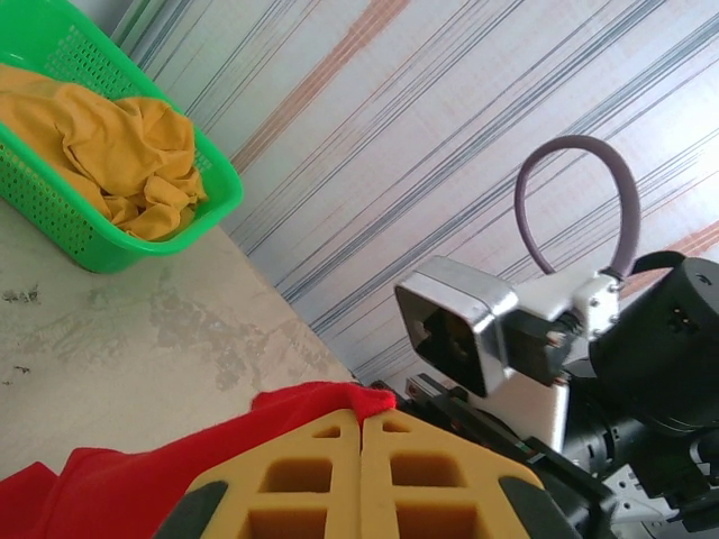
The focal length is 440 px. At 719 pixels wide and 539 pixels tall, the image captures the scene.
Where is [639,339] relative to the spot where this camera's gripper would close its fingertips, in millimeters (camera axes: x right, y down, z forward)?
(122, -3, 93)

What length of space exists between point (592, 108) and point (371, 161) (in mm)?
311

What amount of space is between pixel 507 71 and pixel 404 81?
0.457ft

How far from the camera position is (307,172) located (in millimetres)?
703

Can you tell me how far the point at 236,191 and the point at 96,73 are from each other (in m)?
0.242

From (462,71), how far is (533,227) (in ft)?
0.806

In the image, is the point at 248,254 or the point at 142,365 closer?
the point at 142,365

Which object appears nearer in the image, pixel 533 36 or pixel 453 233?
pixel 533 36

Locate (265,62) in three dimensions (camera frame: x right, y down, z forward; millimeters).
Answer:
(-136, -310, 661)

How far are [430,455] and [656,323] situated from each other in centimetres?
15.8

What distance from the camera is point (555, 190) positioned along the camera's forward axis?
2.045 feet

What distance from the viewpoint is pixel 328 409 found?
0.099 metres

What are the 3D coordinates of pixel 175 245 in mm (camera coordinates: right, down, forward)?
(-185, -22, 451)

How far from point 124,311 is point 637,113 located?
677 millimetres

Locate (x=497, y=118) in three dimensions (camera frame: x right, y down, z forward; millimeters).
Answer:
(199, -208, 611)

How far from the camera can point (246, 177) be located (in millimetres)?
731

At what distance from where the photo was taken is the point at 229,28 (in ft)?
2.155

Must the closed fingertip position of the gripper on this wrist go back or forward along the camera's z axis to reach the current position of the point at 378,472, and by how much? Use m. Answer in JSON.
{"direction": "back", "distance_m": 0.028}

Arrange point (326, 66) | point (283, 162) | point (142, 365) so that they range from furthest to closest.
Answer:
1. point (283, 162)
2. point (326, 66)
3. point (142, 365)

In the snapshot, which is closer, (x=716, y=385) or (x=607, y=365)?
(x=716, y=385)

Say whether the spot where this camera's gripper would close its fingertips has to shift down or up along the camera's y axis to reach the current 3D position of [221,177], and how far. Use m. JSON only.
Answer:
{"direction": "up", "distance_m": 0.158}

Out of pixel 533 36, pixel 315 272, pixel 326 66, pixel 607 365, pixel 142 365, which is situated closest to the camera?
pixel 607 365

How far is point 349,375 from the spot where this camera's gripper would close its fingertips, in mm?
650

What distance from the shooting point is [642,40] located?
0.542 meters

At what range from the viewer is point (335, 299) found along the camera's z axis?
0.765m

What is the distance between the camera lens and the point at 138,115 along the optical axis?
0.541 meters

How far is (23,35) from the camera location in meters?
0.550
